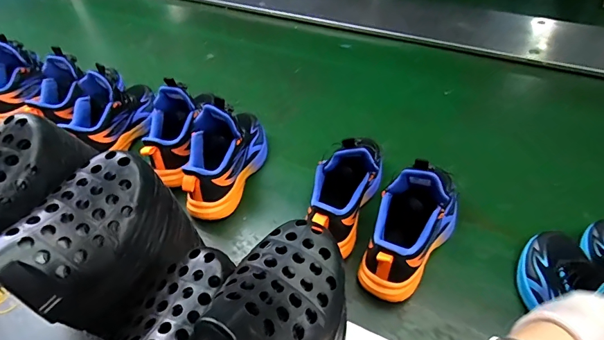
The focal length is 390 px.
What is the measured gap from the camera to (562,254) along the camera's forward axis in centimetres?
51.9

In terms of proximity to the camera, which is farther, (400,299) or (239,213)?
(239,213)

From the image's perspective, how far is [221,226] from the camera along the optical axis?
2.110ft

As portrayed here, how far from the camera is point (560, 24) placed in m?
1.250

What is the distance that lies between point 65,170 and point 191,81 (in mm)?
649

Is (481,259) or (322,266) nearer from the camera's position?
(322,266)

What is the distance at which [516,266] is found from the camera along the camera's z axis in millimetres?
574

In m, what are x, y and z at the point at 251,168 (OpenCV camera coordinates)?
(-0.092, -0.002, 0.708)

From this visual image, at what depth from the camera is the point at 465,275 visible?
566 mm

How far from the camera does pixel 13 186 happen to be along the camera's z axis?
340mm

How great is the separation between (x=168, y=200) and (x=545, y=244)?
50.0cm

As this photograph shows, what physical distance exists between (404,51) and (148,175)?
814mm

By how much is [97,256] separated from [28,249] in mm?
51

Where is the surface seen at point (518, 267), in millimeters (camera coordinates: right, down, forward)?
(314, 141, 564)

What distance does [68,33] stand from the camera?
173.2cm

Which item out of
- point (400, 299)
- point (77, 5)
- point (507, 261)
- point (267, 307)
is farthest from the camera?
point (77, 5)

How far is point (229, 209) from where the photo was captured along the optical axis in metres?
0.642

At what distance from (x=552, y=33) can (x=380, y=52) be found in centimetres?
69.3

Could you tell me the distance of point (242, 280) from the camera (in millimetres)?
289

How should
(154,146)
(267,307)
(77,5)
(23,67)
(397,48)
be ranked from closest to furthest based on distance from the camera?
(267,307)
(154,146)
(23,67)
(397,48)
(77,5)

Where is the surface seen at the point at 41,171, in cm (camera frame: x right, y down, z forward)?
(-24.1, 0.2, 36.0)

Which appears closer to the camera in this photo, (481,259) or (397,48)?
(481,259)

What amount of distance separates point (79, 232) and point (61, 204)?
31mm
